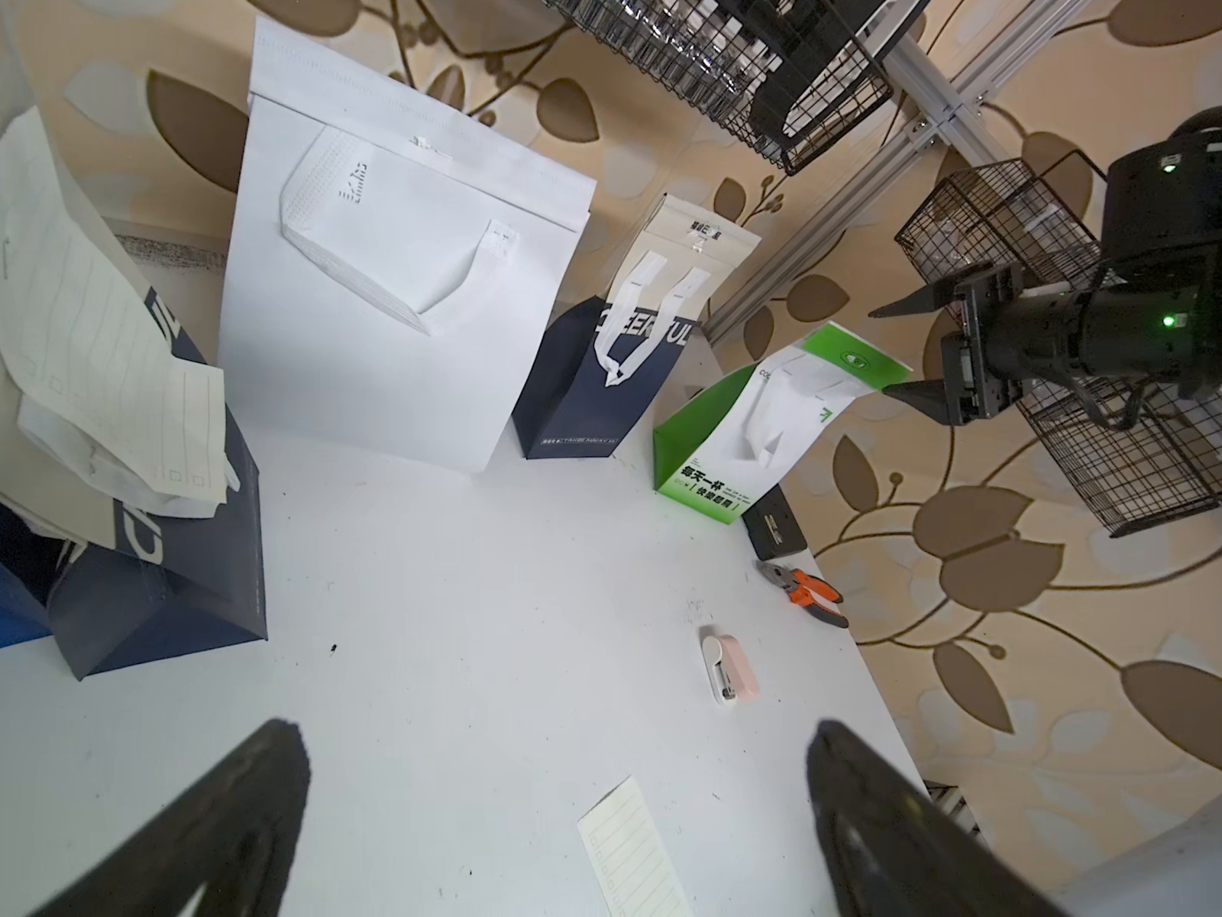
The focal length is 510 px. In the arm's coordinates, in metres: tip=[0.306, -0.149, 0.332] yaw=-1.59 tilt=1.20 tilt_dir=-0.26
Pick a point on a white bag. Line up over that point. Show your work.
White bag: pixel (407, 227)
Spot straight below the gripper: (282, 841)
Error right in the image ≈ -0.045 m (as if seen from straight overhead; perspective puts the point's pixel right of the landing spot)
Error up in the image ≈ 0.324 m
Image right, in the arm's axes = (cos(yaw), sin(yaw)) = (cos(-1.59), sin(-1.59)) = (-0.019, -1.000)
Image up, in the arm's axes = (-sin(yaw), cos(yaw)) = (1.000, -0.019)
Move = error right * image right + error up * image up = -0.045 * (-0.019, -1.000) + 0.324 * (1.000, -0.019) = (0.325, 0.039) m
Target = tip + move = (0.306, -0.149) + (0.325, 0.039) = (0.631, -0.110) m
Distance to move = sqrt(0.325^2 + 0.039^2) = 0.327 m
Already lined up (within 0.02 m)? 0.327 >= 0.02, so no
